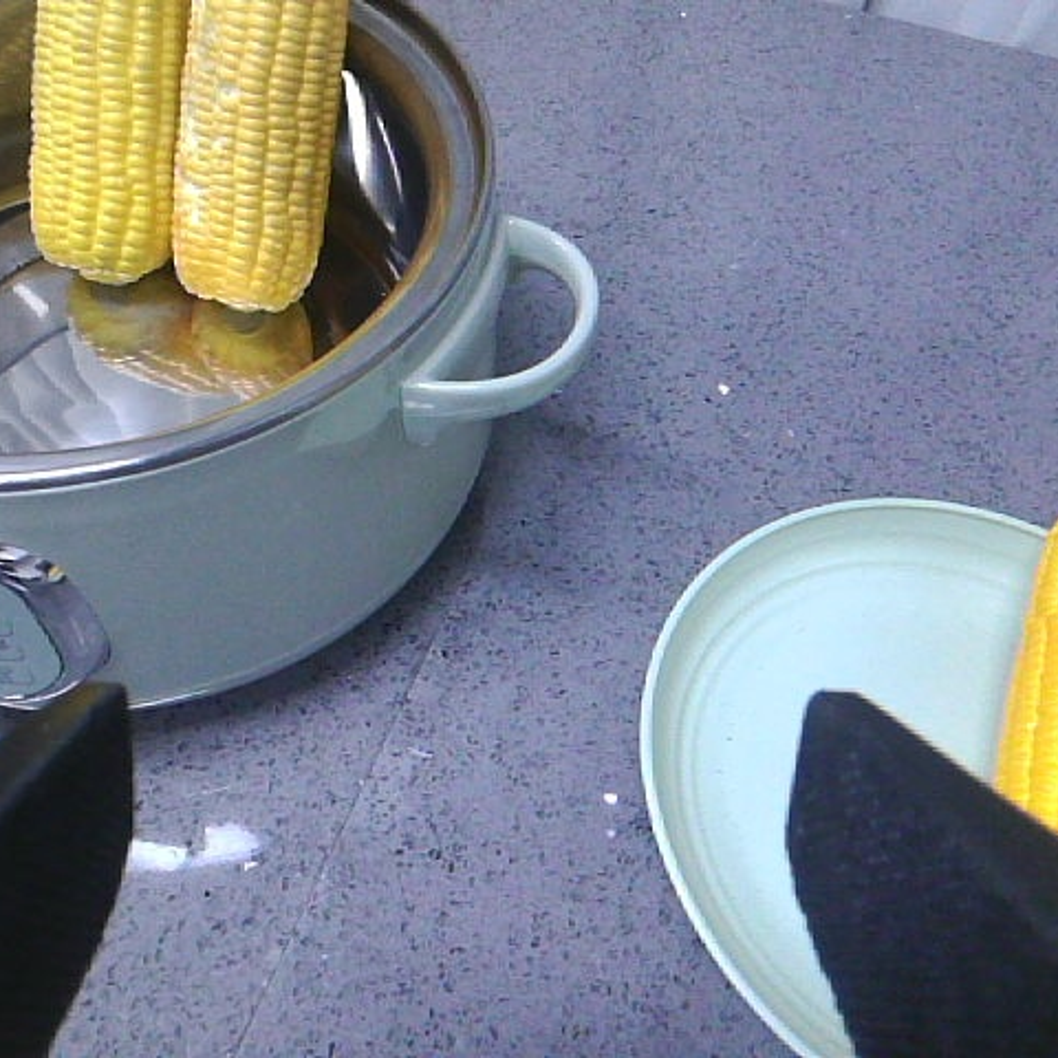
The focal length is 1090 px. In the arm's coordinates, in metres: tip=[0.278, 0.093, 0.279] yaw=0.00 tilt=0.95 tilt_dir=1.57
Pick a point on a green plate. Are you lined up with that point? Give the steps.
Green plate: pixel (805, 642)
Spot straight below the gripper: (458, 1036)
Error right in the image ≈ 0.114 m
Error up in the image ≈ 0.118 m
Image right, in the arm's axes = (cos(yaw), sin(yaw)) = (cos(0.00), sin(0.00)) = (1.000, 0.000)
Image up, in the arm's axes = (-sin(yaw), cos(yaw)) = (0.000, 1.000)
Move = error right × image right + error up × image up = 0.114 × (1.000, 0.000) + 0.118 × (0.000, 1.000) = (0.114, 0.118) m
New position = tip + move = (0.278, 0.093) + (0.114, 0.118) = (0.392, 0.211) m
Distance to move = √(0.114² + 0.118²) = 0.164 m
Lined up (within 0.02 m)? 0.164 ≥ 0.02, so no
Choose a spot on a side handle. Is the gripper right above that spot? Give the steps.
Side handle: pixel (541, 311)
Spot straight below the gripper: (458, 1036)
Error right in the image ≈ 0.032 m
Error up in the image ≈ 0.279 m
Image right, in the arm's axes = (cos(yaw), sin(yaw)) = (cos(0.00), sin(0.00)) = (1.000, 0.000)
Image up, in the arm's axes = (-sin(yaw), cos(yaw)) = (0.000, 1.000)
Move = error right × image right + error up × image up = 0.032 × (1.000, 0.000) + 0.279 × (0.000, 1.000) = (0.032, 0.279) m
New position = tip + move = (0.278, 0.093) + (0.032, 0.279) = (0.310, 0.372) m
Distance to move = √(0.032² + 0.279²) = 0.281 m
Lined up (within 0.02 m)? 0.281 ≥ 0.02, so no
